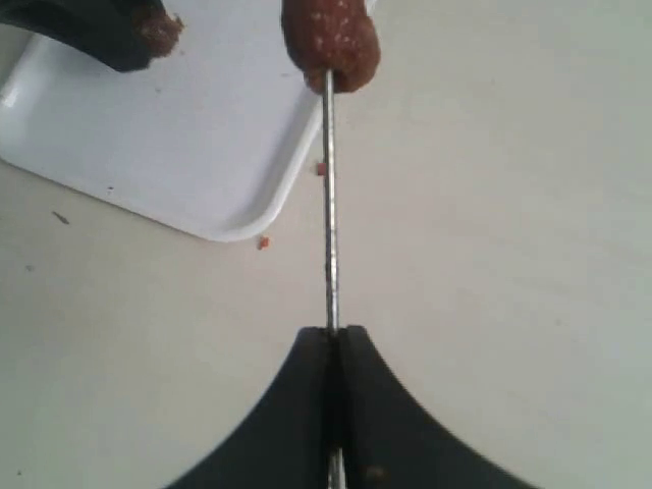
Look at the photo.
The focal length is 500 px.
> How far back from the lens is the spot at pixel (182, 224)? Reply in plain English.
In camera coordinates, the spot at pixel (182, 224) has a depth of 0.270 m.
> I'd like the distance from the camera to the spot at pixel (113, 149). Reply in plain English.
Looking through the camera, the spot at pixel (113, 149) is about 0.295 m away.
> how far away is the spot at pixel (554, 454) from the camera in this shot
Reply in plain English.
The camera sees the spot at pixel (554, 454) at a depth of 0.225 m.
